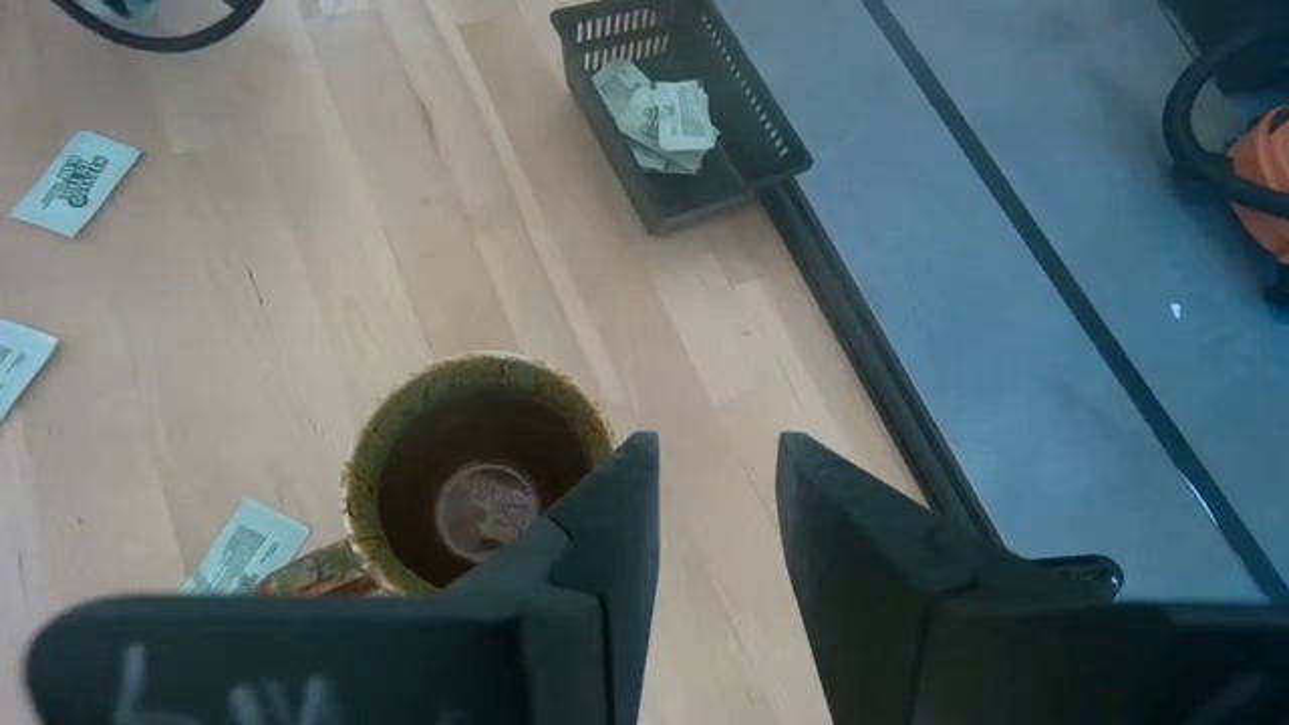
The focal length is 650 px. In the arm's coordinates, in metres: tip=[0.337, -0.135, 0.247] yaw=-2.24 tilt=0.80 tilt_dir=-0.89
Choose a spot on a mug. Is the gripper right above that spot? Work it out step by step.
Mug: at (474, 474)
Spot straight below the gripper: (552, 582)
Error right in the image ≈ -0.045 m
Error up in the image ≈ 0.052 m
Image right, in the arm's axes = (cos(yaw), sin(yaw)) = (cos(-2.24), sin(-2.24)) = (-0.620, -0.784)
Image up, in the arm's axes = (-sin(yaw), cos(yaw)) = (0.784, -0.620)
Move = error right × image right + error up × image up = -0.045 × (-0.620, -0.784) + 0.052 × (0.784, -0.620) = (0.069, 0.003) m
Goal = tip + move = (0.337, -0.135) + (0.069, 0.003) = (0.406, -0.132) m
Length of the move = √(0.069² + 0.003²) = 0.069 m
Lined up (within 0.02 m)? 0.069 ≥ 0.02, so no
